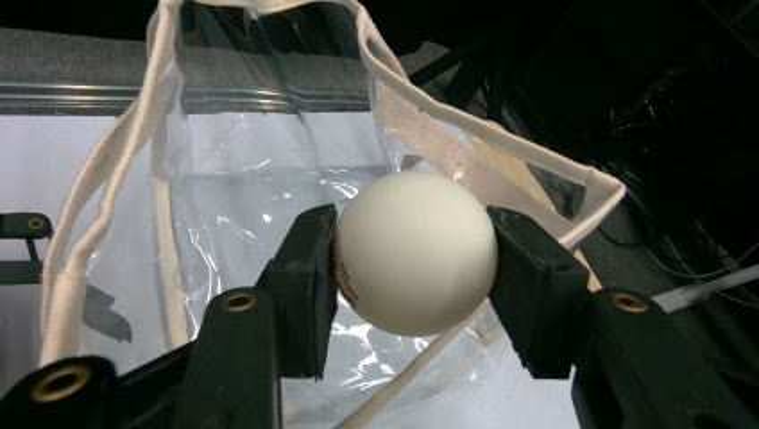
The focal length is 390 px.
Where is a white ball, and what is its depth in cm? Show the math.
Pixel: (416, 252)
Edges: (335, 253), (496, 253)
Size in pixels = 496 - 335 = 161 px
Actual size: about 3.7 cm
Depth = focal length * actual size / size in pixels = 390 * 3.7 / 161 = 9.0 cm
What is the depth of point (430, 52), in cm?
162.6
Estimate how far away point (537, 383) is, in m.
0.339
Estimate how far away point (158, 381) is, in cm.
6.3
